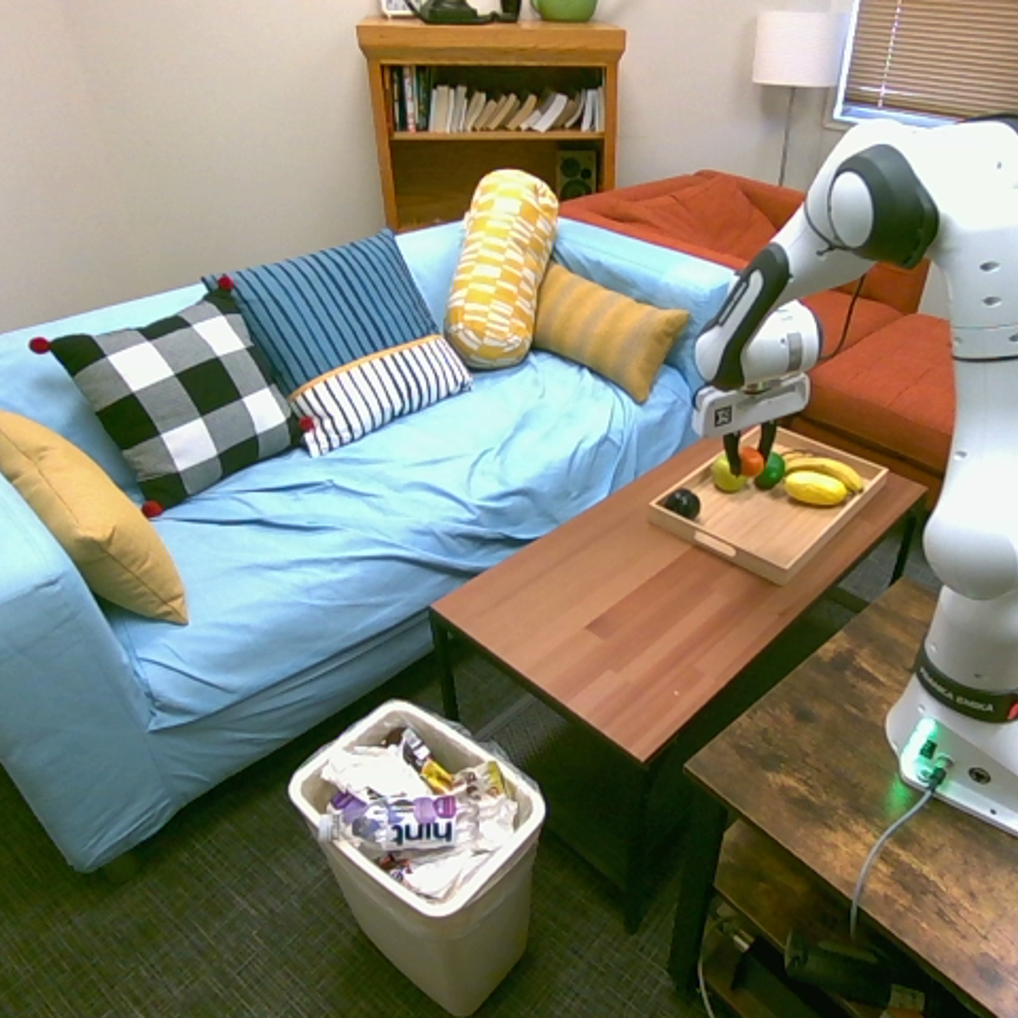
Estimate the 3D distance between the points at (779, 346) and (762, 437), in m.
0.27
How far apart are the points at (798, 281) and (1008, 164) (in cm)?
26.1
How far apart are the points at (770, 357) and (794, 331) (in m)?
0.05
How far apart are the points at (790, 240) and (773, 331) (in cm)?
17.1
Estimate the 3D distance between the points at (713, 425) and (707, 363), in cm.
17.8
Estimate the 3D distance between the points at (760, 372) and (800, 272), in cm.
18.5
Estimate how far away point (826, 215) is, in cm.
92.2
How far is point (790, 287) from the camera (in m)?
0.99
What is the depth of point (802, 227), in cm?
95.9
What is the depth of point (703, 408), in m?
1.28
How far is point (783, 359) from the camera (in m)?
1.14
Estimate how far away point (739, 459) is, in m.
1.37
